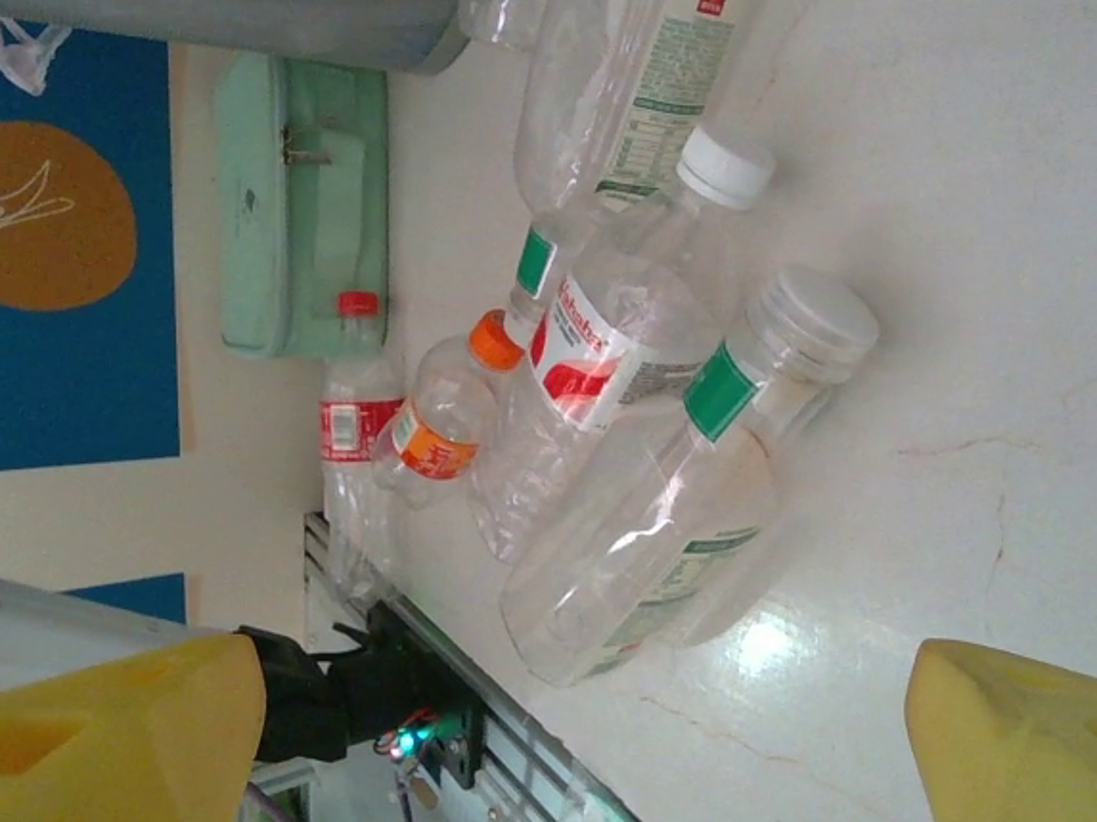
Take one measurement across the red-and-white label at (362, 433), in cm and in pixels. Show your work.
Physical span ≈ 4.3 cm
Edges: (361, 403), (363, 460)
Span in the image = √((363 − 361)² + (460 − 403)²) = 57 px
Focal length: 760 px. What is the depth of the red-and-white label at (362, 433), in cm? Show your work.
Distance from the camera = focal length × physical span / span in the image = 760 × 4.3 / 57 = 57.3 cm
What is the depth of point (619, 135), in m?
0.290
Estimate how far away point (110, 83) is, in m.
0.670
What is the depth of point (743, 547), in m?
0.311
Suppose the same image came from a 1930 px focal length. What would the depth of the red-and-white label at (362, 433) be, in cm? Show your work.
Distance from the camera = focal length × physical span / span in the image = 1930 × 4.3 / 57 = 145.6 cm
